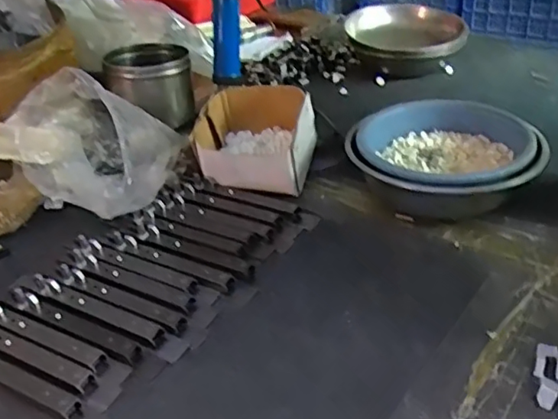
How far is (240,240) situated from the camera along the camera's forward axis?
2.135ft

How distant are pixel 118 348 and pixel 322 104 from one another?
594mm

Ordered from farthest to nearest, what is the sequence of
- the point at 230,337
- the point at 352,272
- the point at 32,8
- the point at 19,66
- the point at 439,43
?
the point at 439,43
the point at 32,8
the point at 19,66
the point at 352,272
the point at 230,337

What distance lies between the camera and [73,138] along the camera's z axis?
692mm

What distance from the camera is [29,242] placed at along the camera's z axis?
0.680 meters

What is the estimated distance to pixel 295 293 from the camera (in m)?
0.580

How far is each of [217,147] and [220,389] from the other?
388 mm

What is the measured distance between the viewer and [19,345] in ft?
1.730

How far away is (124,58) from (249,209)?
387 mm

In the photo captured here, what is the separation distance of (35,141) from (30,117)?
39 mm

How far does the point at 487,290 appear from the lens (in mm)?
567

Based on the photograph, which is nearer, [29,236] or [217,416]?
[217,416]

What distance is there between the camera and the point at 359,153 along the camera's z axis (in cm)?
68.8

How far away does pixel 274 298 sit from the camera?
0.574m

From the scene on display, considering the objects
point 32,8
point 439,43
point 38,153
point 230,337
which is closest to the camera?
point 230,337

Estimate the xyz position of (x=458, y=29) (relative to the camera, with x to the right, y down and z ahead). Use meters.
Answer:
(0.309, -0.311, 1.015)

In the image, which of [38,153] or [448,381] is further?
[38,153]

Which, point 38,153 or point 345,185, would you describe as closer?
point 38,153

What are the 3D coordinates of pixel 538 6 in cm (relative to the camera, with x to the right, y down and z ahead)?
(105.1, -82.2, 238.3)

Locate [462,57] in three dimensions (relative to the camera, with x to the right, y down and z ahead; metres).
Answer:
(0.330, -0.274, 1.061)

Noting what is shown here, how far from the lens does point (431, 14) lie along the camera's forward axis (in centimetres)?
103.4

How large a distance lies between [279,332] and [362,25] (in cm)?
70.2

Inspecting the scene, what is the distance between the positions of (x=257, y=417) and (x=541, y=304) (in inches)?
11.16
